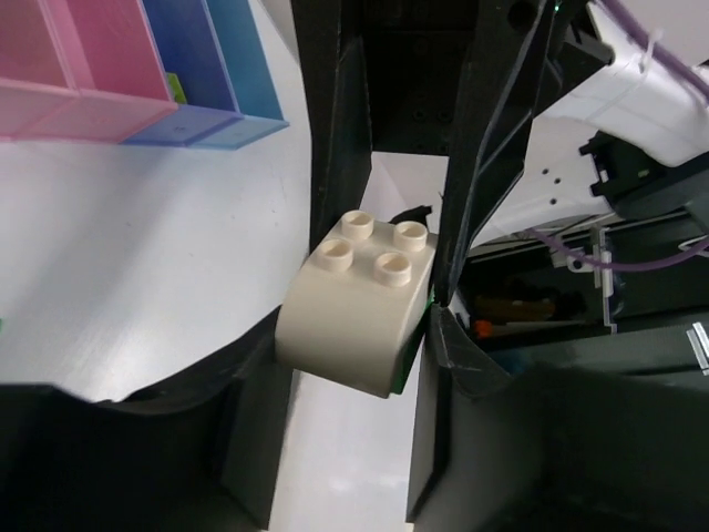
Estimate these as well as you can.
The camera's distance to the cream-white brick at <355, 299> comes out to 109 mm.
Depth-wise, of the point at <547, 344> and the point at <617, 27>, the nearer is the point at <617, 27>.
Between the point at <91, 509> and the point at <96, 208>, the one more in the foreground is the point at <91, 509>.
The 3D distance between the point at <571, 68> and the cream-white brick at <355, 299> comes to 224 mm.
